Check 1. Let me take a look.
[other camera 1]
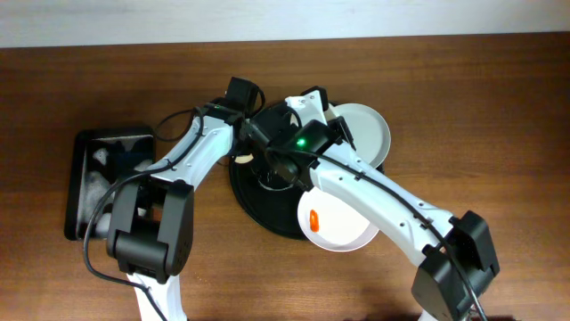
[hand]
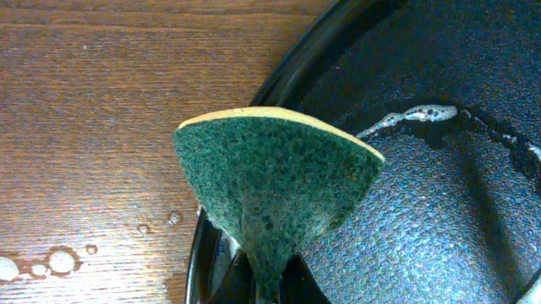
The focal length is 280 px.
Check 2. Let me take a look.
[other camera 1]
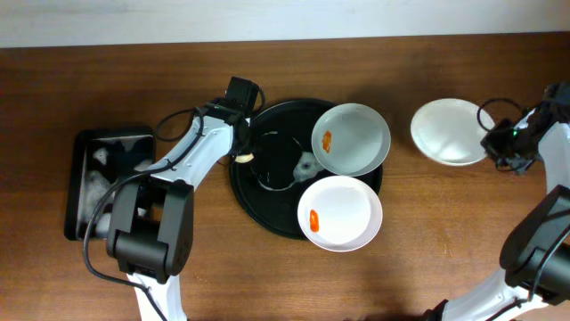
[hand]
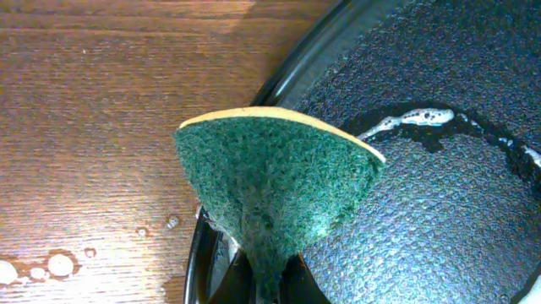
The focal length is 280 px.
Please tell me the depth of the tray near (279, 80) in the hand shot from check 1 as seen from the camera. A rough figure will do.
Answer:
4 inches
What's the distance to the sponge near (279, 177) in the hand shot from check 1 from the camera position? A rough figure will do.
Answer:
3 inches
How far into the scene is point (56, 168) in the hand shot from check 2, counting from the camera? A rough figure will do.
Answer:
5 inches
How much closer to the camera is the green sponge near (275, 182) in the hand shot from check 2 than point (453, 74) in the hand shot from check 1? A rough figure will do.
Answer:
2 inches
